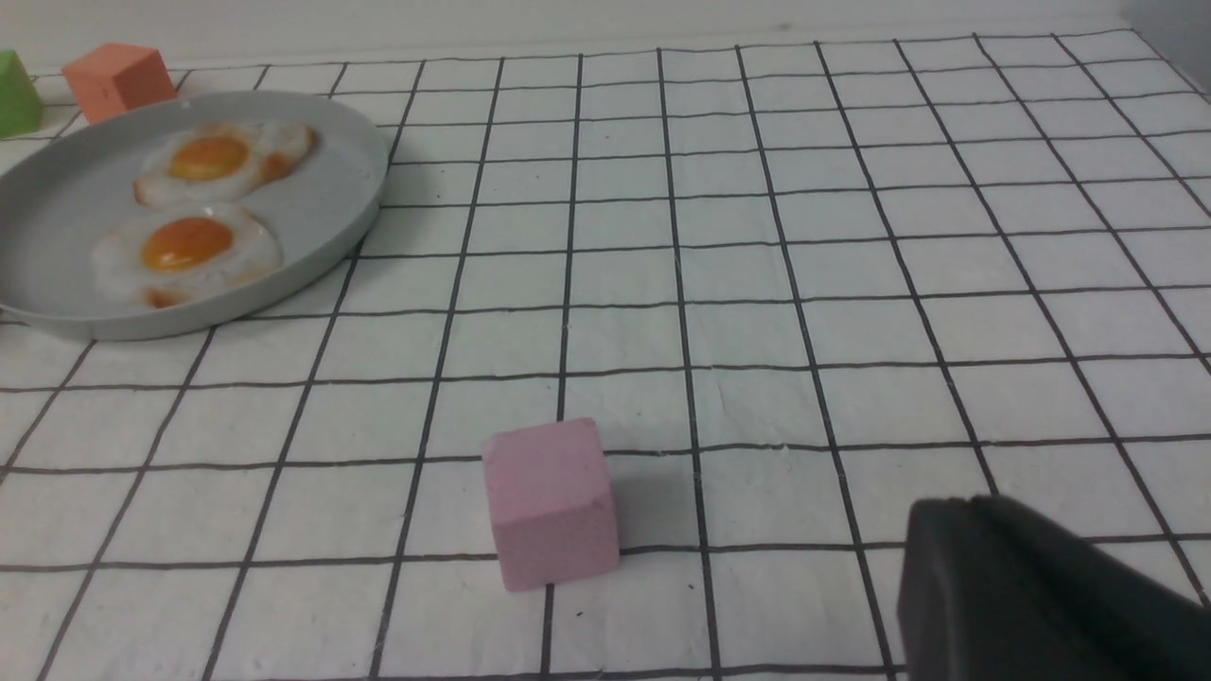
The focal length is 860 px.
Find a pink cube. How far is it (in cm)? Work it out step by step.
Pixel: (551, 503)
Endpoints: (535, 426), (565, 581)
Span in pixels = √((565 - 535)² + (581 - 426)²) = 158 px
Real span ≈ 4.7 cm
Depth = focal length × real span / span in pixels = 860 × 4.7 / 158 = 25.6 cm
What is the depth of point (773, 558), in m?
0.264
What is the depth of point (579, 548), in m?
0.248
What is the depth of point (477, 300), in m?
0.361
